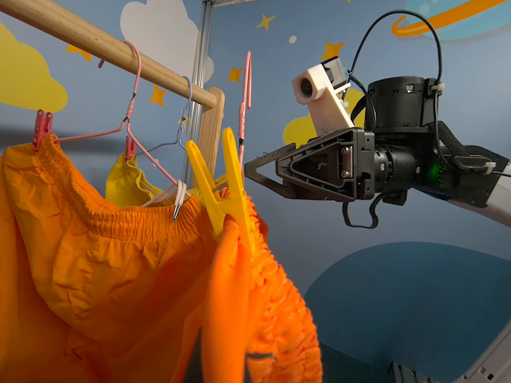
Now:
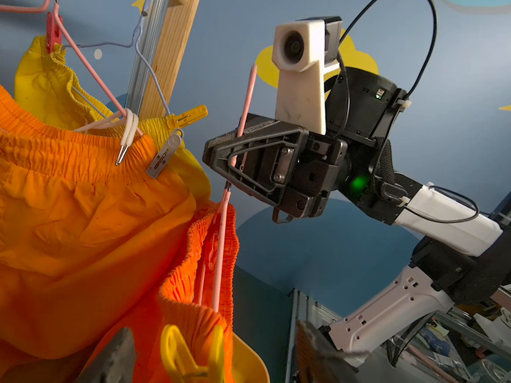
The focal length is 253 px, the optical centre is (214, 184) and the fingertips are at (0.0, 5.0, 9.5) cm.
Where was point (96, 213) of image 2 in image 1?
[160, 265]
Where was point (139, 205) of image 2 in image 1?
[193, 254]
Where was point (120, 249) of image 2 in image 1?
[181, 300]
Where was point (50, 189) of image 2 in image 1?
[125, 251]
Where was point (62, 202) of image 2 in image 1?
[134, 262]
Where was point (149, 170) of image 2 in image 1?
[198, 223]
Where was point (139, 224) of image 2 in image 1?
[194, 272]
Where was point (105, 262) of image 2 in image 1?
[168, 320]
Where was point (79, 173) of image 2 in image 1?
[146, 235]
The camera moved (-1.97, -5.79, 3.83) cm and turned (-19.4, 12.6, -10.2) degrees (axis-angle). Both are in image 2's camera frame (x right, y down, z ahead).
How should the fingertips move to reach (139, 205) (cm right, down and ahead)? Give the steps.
Match in image 1: (193, 254)
Lens distortion: small, but non-square pixels can throw off triangulation
Estimated depth ≈ 27.3 cm
Right of the camera ≈ -8.1 cm
Down from the camera ≈ 2.1 cm
From the fingertips = (right, down, depth) - fingertips = (-8.1, 2.1, 27.3) - (0.0, 5.0, 9.5) = (-8.1, -2.9, 17.8) cm
Would closing now pinch that exact spot? no
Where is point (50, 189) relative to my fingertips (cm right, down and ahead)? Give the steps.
Match in image 1: (125, 251)
Lens distortion: small, but non-square pixels can throw off triangulation
Estimated depth ≈ 25.8 cm
Right of the camera ≈ -16.8 cm
Down from the camera ≈ 0.3 cm
From the fingertips = (right, down, depth) - fingertips = (-16.8, 0.3, 25.8) - (0.0, 5.0, 9.5) = (-16.8, -4.7, 16.3) cm
Would closing now pinch that exact spot? no
